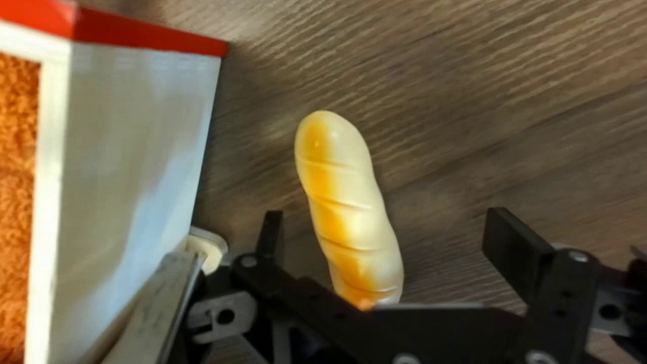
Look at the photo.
What's the z-distance of the surface at 474,130 from the camera? No need to be exact. Tell me briefly. That's 16 cm.
Tell me how far into the scene the surface at 630,213 sits, measured from the camera. No need to be exact. Tell me briefly. About 16 cm.
What's farther from the viewpoint: the table at 480,110 or the surface at 225,190? Tell me briefly. The surface at 225,190 is deeper.
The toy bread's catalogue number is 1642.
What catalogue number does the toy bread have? 1642
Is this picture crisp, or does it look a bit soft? It looks a bit soft, with little fine detail on the objects.
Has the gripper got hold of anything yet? No, its jaws are open and don't appear to be gripping anything.
How much farther off is the surface at 237,93 than the surface at 178,304? No need to be exact. Tell me briefly. It's 7 cm deeper.
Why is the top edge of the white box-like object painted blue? The edge isn't blue; it's red.
